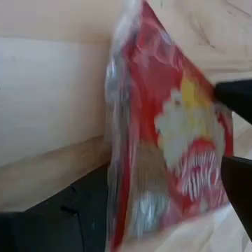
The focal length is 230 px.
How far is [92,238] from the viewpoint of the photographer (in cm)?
7.3

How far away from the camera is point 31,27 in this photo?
0.369ft

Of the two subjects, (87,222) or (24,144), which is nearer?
(87,222)

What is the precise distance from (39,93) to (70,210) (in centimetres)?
6.9

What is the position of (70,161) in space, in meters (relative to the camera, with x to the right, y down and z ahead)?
(-0.029, 0.019, 0.127)

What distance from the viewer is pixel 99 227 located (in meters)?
0.079

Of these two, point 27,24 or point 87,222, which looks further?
point 27,24

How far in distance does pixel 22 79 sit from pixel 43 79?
0.011 m

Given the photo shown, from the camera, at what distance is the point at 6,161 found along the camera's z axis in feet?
0.328

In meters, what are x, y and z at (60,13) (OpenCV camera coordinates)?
(-0.035, -0.061, 0.127)

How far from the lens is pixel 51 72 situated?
0.394ft

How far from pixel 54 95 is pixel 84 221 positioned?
0.239ft

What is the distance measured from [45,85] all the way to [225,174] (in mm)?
95

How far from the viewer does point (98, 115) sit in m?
0.146

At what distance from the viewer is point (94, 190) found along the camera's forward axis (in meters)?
0.080

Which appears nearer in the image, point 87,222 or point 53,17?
point 87,222

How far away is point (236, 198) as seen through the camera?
0.084 metres
